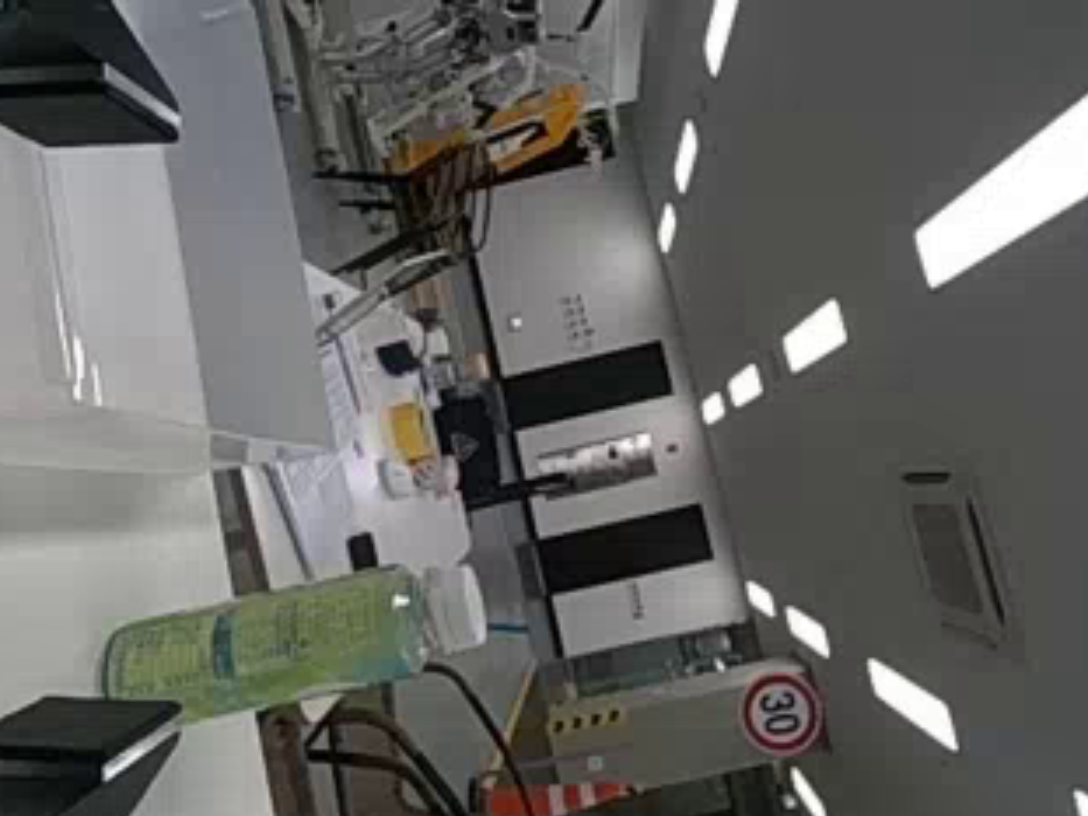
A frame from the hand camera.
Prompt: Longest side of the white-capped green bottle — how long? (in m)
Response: ~0.178 m.

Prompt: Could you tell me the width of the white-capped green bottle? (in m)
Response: ~0.050 m.

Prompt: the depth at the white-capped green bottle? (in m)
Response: ~0.348 m.

